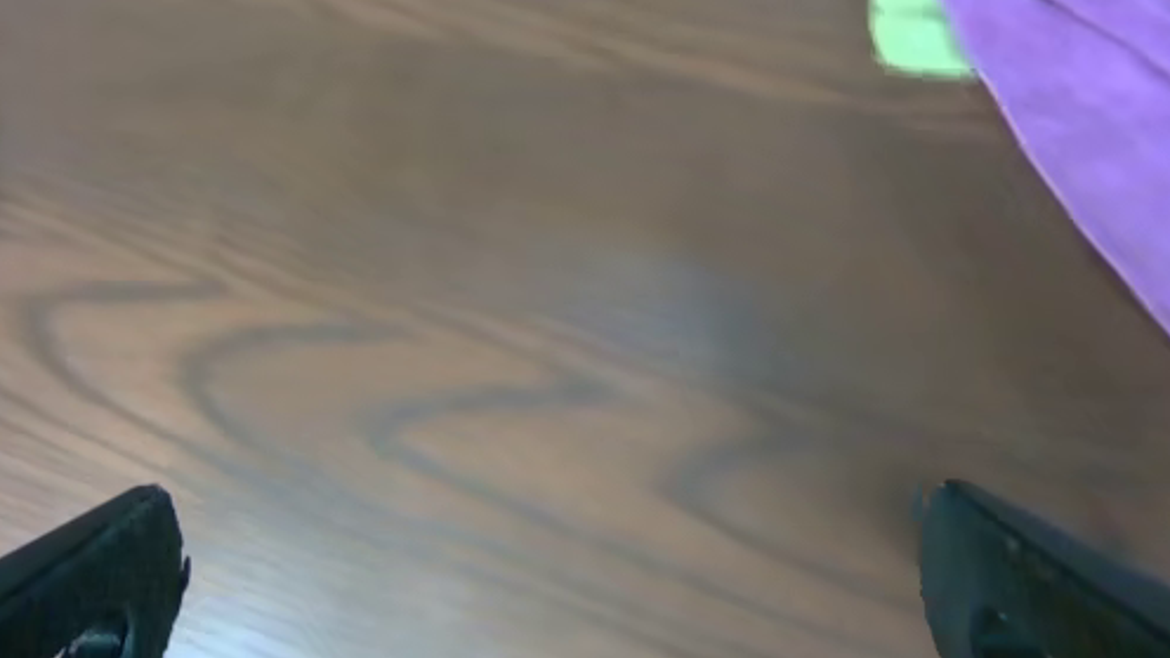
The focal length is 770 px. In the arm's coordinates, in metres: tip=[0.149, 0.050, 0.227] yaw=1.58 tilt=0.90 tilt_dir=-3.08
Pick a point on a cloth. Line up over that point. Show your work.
Cloth: at (1124, 20)
Going straight down, the gripper lands at: (580, 619)
Gap right in the image ≈ 0.278 m
Gap up in the image ≈ 0.271 m
Image right, in the arm's axes = (cos(yaw), sin(yaw)) = (cos(1.58), sin(1.58)) = (-0.009, 1.000)
Image up, in the arm's axes = (-sin(yaw), cos(yaw)) = (-1.000, -0.009)
Move = gap right · image right + gap up · image up = 0.278 · (-0.009, 1.000) + 0.271 · (-1.000, -0.009) = (-0.274, 0.276) m
Target = tip + move = (0.149, 0.050) + (-0.274, 0.276) = (-0.125, 0.326) m
Length of the move = √((-0.274)² + 0.276²) = 0.389 m
Lined up to begin with (within 0.02 m)? 0.389 ≥ 0.02, so no
